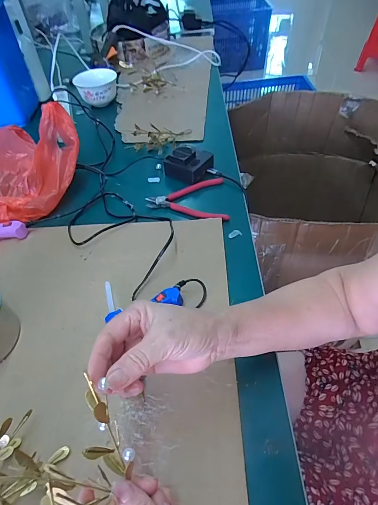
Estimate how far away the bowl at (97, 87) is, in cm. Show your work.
Edge pixels: (72, 83), (116, 83)
True span across the line of sight ≈ 12.1 cm
Span in pixels = 116 - 72 = 44 px
Focal length ≈ 310 px
Depth = focal length · true span / span in pixels = 310 · 12.1 / 44 = 85.2 cm
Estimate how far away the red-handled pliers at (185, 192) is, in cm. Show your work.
Edge pixels: (145, 199), (229, 217)
True span across the line of sight ≈ 15.7 cm
Span in pixels = √((229 - 145)² + (217 - 199)²) = 86 px
Depth = focal length · true span / span in pixels = 310 · 15.7 / 86 = 56.6 cm
